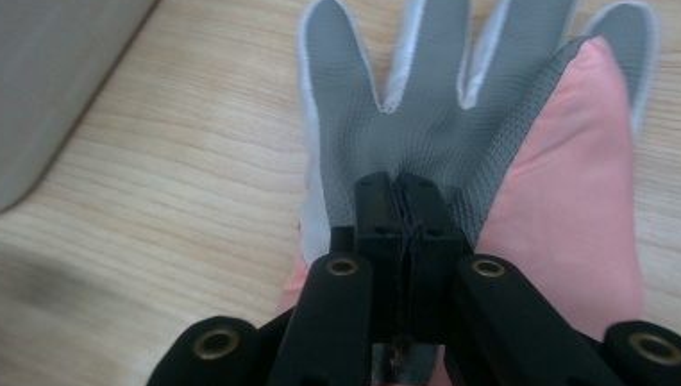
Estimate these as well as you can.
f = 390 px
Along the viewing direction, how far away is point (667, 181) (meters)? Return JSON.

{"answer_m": 0.136}

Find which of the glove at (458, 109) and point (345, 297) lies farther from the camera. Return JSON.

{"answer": "glove at (458, 109)"}

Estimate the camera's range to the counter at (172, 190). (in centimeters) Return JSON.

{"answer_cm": 17.2}

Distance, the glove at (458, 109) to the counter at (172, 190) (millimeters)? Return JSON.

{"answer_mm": 126}

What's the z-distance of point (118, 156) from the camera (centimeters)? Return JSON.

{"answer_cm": 18.5}

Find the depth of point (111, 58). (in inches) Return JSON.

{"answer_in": 7.9}

